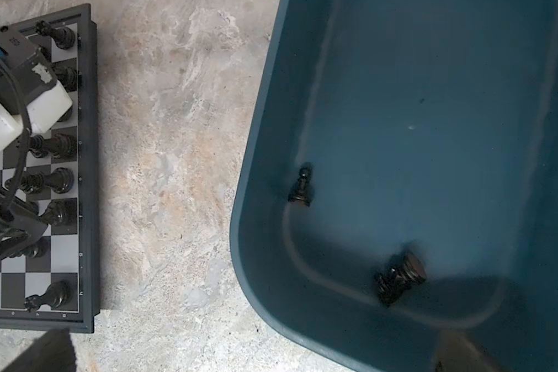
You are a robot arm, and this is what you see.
Q: Against the black pawn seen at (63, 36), is the dark teal tray seen at (457, 80) positioned right or left in this shot?
A: right
Q: Does a forward translation of 600 mm leave the gripper's fingertips short of the point level with the black pawn? True or false?
A: false
Q: Down or up in the image: which way moves the gripper away from the black pawn?
A: down
